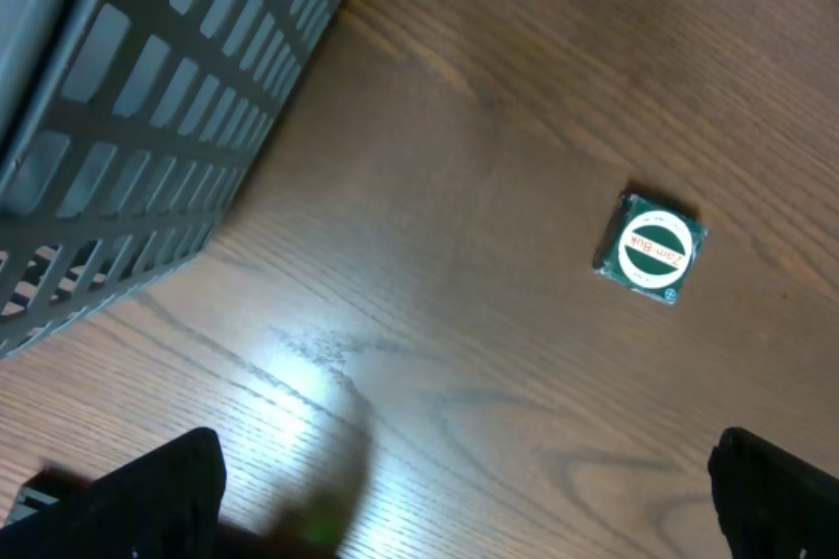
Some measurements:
How far am I from the green packet at x=650, y=247, measured at the fingertips? Roughly is fine.
=> Roughly 304 millimetres
